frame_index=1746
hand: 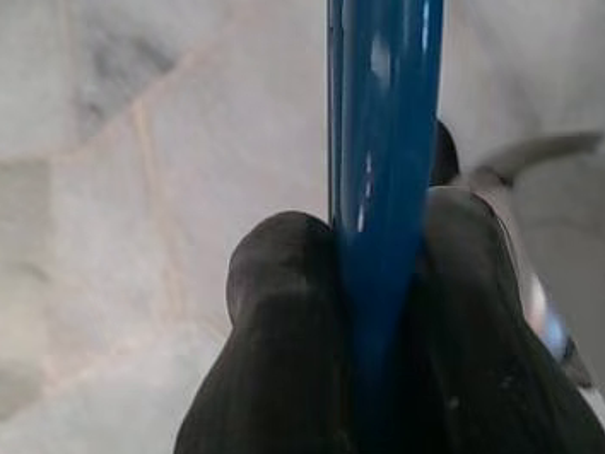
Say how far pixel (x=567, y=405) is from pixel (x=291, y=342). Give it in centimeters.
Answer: 2.5 cm.
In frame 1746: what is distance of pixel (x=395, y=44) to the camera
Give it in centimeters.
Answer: 6.6 cm.
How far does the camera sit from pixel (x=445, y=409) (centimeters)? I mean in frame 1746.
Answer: 6.2 cm.
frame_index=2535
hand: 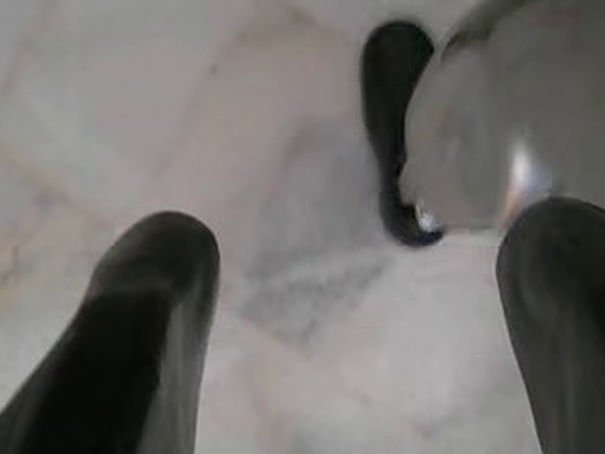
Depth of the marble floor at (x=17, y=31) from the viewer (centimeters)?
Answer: 56.3 cm.
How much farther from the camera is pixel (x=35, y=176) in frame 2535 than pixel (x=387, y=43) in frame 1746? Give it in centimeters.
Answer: 52.2 cm.
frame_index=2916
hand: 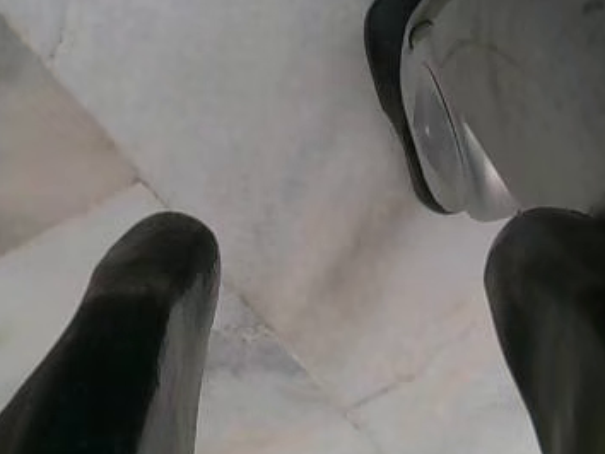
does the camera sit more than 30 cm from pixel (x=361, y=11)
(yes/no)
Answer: Yes.
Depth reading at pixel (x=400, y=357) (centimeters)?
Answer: 64.4 cm.
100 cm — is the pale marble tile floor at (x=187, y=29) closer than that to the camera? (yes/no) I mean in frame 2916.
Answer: Yes.
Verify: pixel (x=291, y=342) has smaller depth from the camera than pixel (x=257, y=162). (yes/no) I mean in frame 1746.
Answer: Yes.
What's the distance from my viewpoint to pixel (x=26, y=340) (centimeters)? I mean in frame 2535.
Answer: 63.0 cm.
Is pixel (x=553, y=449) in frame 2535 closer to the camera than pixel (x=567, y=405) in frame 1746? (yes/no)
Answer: No.
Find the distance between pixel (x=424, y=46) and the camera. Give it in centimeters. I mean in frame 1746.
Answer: 6.6 cm.
